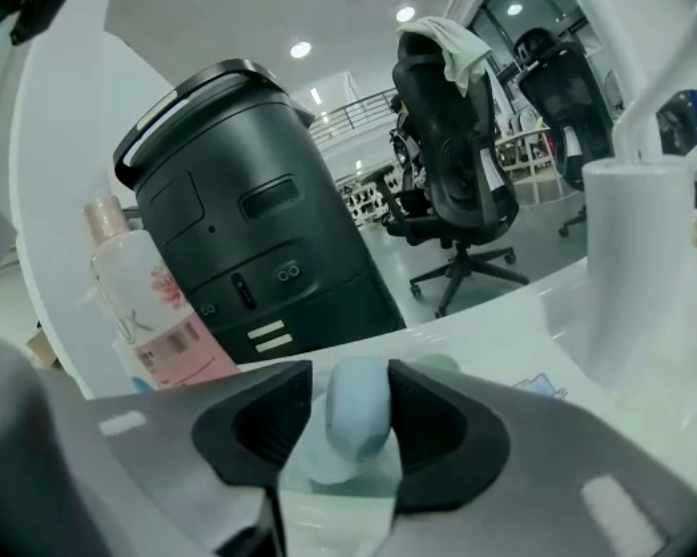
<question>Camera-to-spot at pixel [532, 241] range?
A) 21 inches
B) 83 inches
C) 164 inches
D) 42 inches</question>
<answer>D)</answer>
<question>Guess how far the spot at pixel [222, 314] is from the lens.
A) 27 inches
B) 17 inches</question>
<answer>B)</answer>
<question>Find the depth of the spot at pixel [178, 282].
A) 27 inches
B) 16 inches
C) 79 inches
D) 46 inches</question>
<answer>B)</answer>
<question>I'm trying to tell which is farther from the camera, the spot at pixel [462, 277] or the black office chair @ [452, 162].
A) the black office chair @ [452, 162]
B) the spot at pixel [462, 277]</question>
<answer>B)</answer>
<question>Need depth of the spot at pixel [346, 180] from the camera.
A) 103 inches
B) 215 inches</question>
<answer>B)</answer>
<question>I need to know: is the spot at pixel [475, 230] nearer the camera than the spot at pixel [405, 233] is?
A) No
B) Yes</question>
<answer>B)</answer>
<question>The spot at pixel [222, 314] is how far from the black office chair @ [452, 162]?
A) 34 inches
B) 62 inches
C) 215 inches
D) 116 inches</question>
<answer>A)</answer>
